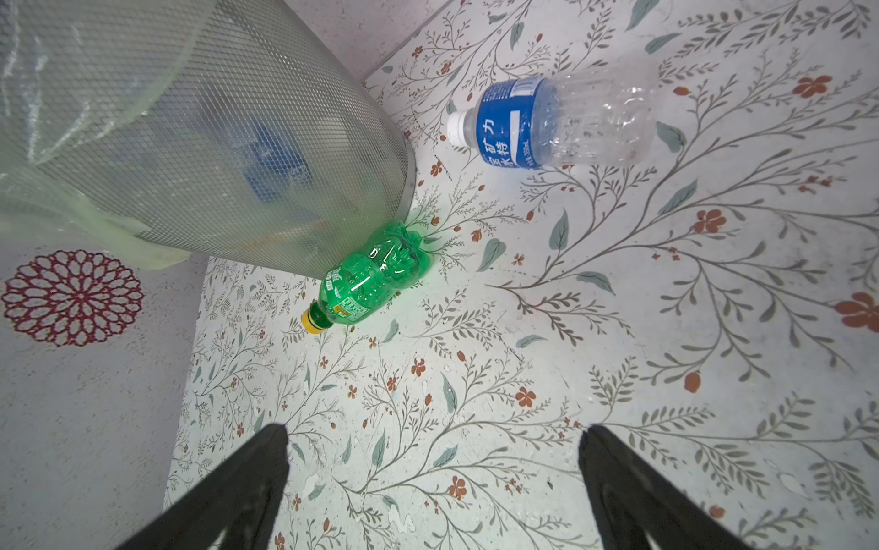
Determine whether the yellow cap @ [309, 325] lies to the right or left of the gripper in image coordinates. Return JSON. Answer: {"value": "left"}
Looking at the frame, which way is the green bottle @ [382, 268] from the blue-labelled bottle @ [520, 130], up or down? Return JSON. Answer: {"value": "down"}
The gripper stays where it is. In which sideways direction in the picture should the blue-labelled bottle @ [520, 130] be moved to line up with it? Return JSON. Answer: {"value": "left"}
